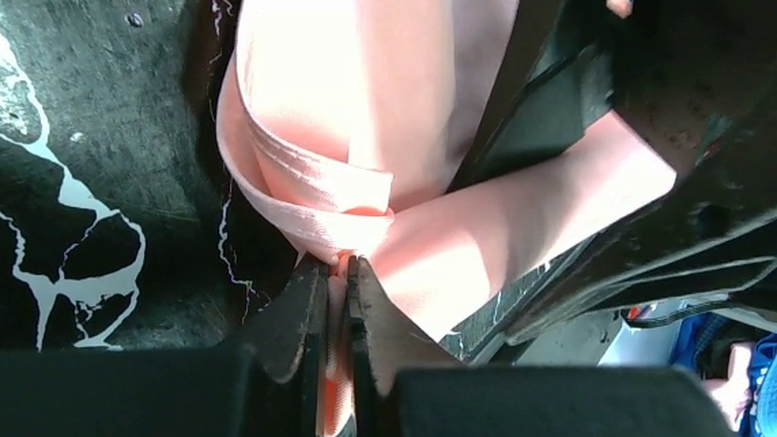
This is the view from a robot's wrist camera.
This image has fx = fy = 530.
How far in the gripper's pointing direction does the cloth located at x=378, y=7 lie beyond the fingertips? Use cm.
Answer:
6.3
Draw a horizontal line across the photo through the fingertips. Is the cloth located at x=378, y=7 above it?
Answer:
yes
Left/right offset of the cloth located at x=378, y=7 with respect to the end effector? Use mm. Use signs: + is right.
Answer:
10
